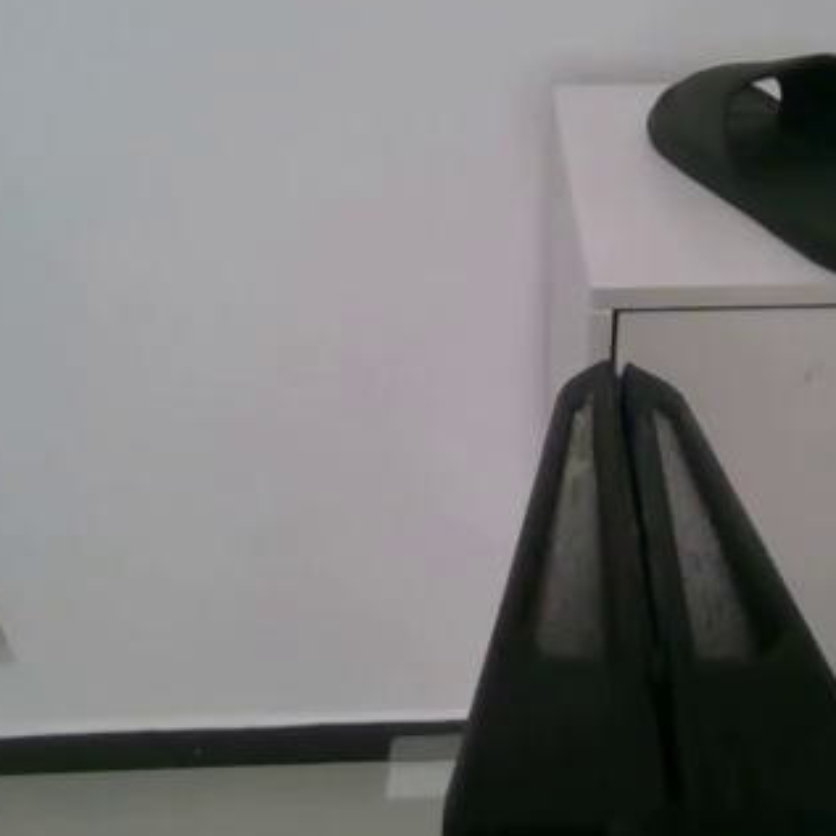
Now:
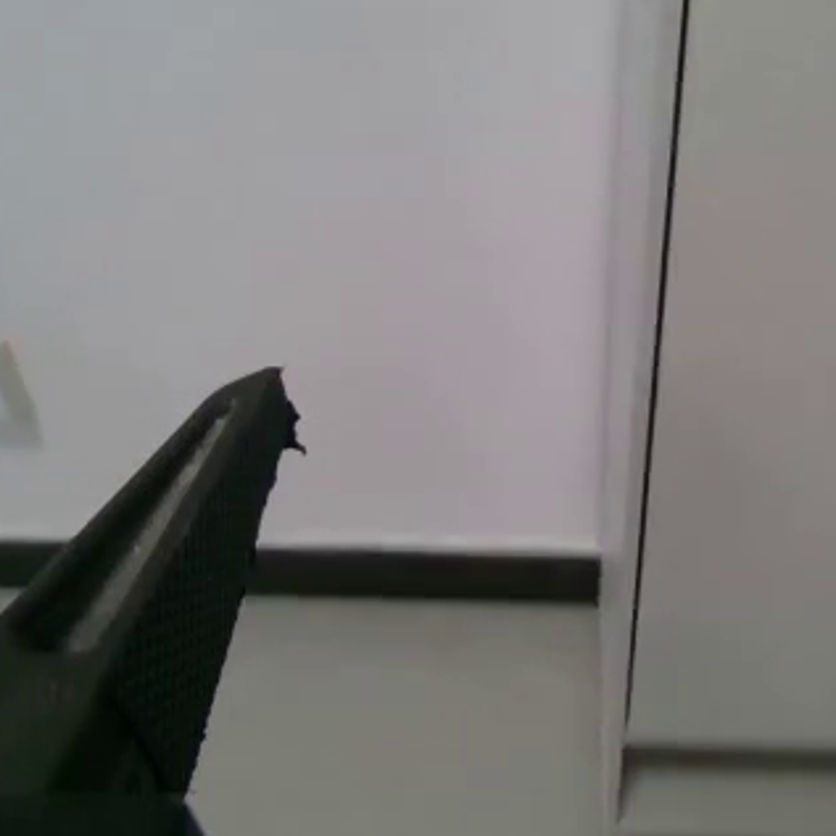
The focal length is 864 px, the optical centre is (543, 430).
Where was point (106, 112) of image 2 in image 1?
[64, 409]
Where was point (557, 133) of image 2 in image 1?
[494, 414]
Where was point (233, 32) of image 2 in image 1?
[185, 346]
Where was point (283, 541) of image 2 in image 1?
[249, 723]
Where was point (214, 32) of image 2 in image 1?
[167, 346]
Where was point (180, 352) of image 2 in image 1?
[145, 587]
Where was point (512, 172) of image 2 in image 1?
[453, 444]
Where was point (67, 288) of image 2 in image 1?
[31, 544]
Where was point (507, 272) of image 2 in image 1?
[451, 518]
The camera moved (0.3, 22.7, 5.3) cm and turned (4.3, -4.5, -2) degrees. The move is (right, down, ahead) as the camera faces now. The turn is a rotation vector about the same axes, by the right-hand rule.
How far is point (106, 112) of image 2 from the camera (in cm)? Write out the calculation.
In image 1: (64, 409)
Lens distortion: small
With the camera's turn undone = (64, 409) rotated by (-4.3, 4.5, 2) degrees = (149, 459)
Disparity in y = 459 - 112 = 347 px
Pixels from centre = 459 - 430 = 29 px
Depth = (focal length × move down - pixels from centre × move ahead) / disparity = (864 × 22.7 - 29 × 5.3) / 347 = (19612.8 - 153.7) / 347 = 19459.1 / 347 = 56.1 cm
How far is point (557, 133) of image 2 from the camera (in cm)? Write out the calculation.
In image 1: (494, 414)
Lens distortion: small
With the camera's turn undone = (494, 414) rotated by (-4.3, 4.5, 2) degrees = (561, 478)
Disparity in y = 478 - 133 = 345 px
Pixels from centre = 478 - 430 = 48 px
Depth = (focal length × move down - pixels from centre × move ahead) / disparity = (864 × 22.7 - 48 × 5.3) / 345 = (19612.8 - 254.4) / 345 = 19358.4 / 345 = 56.1 cm
